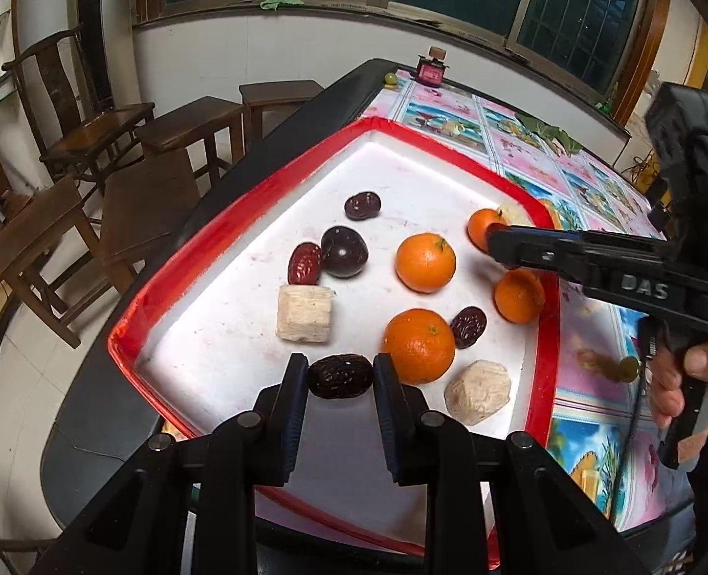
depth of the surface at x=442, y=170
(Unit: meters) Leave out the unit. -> 0.277
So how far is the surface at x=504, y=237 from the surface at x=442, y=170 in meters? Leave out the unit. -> 0.157
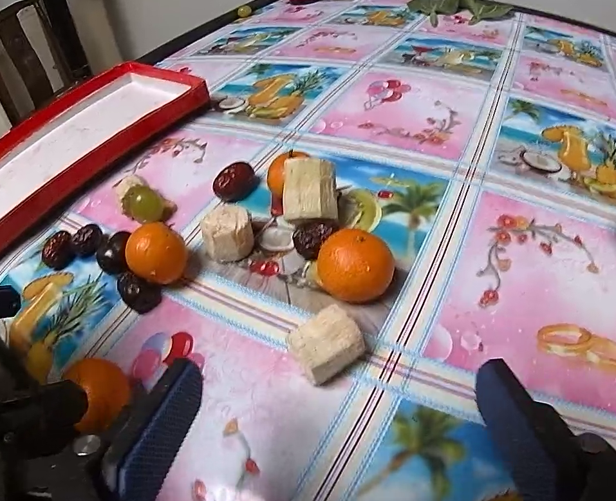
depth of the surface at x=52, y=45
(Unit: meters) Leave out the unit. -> 1.452
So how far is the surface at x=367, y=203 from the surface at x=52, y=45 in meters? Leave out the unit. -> 2.027
